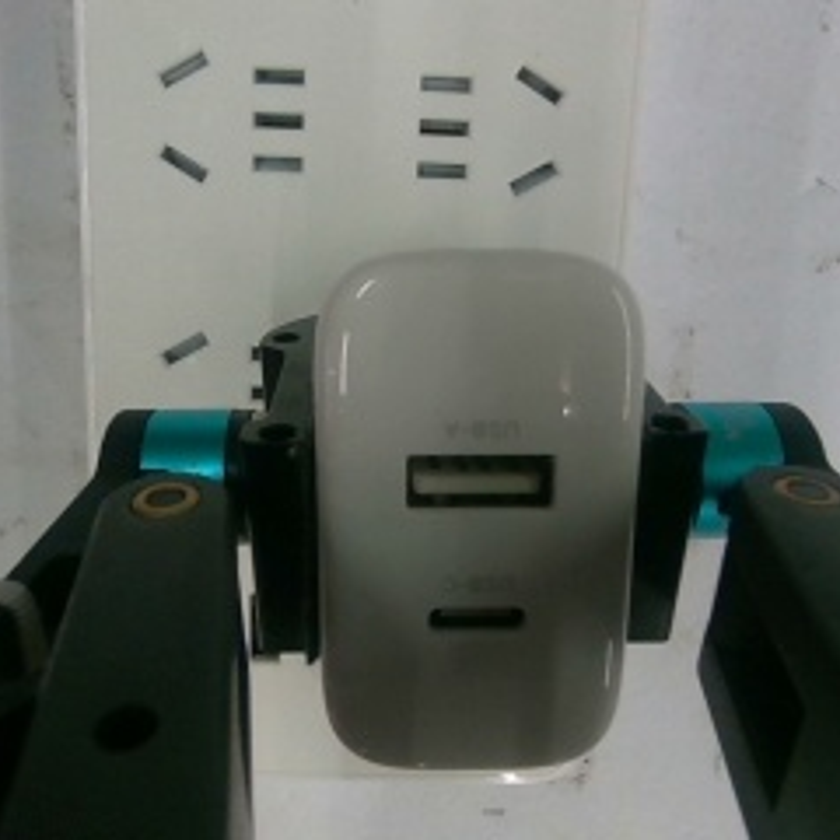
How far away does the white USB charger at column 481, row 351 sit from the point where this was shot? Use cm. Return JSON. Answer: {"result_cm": 8.1}
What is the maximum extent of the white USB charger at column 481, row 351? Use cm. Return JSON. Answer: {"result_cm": 6.0}
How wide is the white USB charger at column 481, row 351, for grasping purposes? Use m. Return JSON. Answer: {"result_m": 0.035}
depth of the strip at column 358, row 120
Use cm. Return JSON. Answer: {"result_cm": 11.5}
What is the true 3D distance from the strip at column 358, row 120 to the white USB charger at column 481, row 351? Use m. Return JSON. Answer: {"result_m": 0.053}
